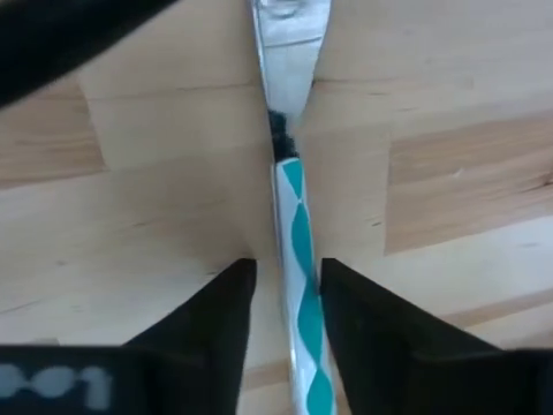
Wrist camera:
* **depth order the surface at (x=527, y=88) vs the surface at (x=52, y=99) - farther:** surface at (x=527, y=88)
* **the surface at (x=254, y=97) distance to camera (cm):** 8.2
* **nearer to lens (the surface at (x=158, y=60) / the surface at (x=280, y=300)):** surface at (x=158, y=60)
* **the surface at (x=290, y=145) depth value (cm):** 9.0
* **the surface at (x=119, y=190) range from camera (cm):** 7.7
